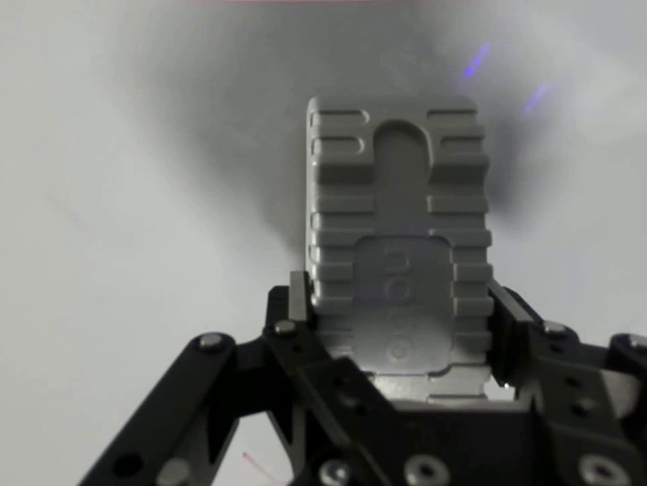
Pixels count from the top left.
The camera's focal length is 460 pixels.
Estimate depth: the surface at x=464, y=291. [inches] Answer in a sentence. From the viewpoint of this photo, the surface at x=464, y=291 is 5in away.
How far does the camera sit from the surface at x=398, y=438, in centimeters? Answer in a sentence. The z-distance from the camera to the surface at x=398, y=438 is 8cm.
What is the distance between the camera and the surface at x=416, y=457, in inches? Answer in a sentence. The distance from the camera to the surface at x=416, y=457 is 3in.
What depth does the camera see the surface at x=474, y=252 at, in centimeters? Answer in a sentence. The camera is separated from the surface at x=474, y=252 by 14cm.
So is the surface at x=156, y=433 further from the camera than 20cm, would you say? No.
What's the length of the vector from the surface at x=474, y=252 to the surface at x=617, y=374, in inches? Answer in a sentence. In the real scene, the surface at x=474, y=252 and the surface at x=617, y=374 are separated by 2in, point to point.
